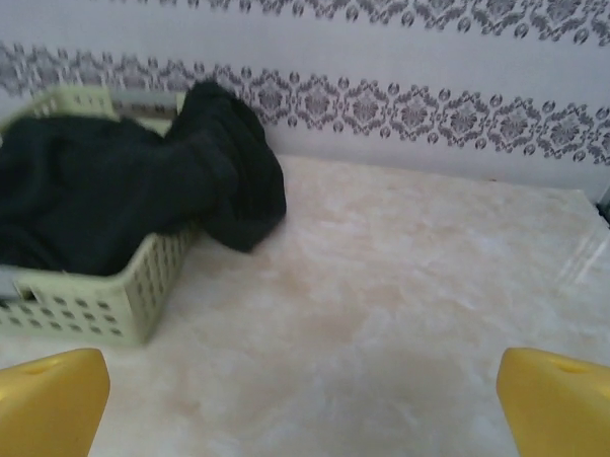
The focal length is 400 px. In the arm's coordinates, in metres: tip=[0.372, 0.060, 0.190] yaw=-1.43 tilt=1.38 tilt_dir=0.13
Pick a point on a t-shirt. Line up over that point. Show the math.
T-shirt: at (109, 199)
Where the gripper would land: below the picture
Error right in the picture: about -0.135 m
Error up in the picture: about 0.184 m
Picture right, in the arm's axes = (cos(yaw), sin(yaw)) = (cos(-1.43), sin(-1.43)) = (0.140, -0.990)
Picture up, in the arm's axes = (-sin(yaw), cos(yaw)) = (0.990, 0.140)
Move = error right * picture right + error up * picture up = -0.135 * (0.140, -0.990) + 0.184 * (0.990, 0.140) = (0.163, 0.159) m
Goal = tip + move = (0.372, 0.060) + (0.163, 0.159) = (0.535, 0.219) m
Distance to move = sqrt(0.163^2 + 0.159^2) = 0.228 m
Lined up before the move (within 0.02 m)? 0.228 >= 0.02, so no
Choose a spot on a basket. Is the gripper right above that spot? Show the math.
Basket: at (99, 310)
Where the gripper would land: below the picture
Error right in the picture: about -0.127 m
Error up in the picture: about 0.119 m
Picture right, in the arm's axes = (cos(yaw), sin(yaw)) = (cos(-1.43), sin(-1.43)) = (0.140, -0.990)
Picture up, in the arm's axes = (-sin(yaw), cos(yaw)) = (0.990, 0.140)
Move = error right * picture right + error up * picture up = -0.127 * (0.140, -0.990) + 0.119 * (0.990, 0.140) = (0.100, 0.142) m
Goal = tip + move = (0.372, 0.060) + (0.100, 0.142) = (0.472, 0.202) m
Distance to move = sqrt(0.100^2 + 0.142^2) = 0.174 m
Lined up (within 0.02 m)? 0.174 >= 0.02, so no
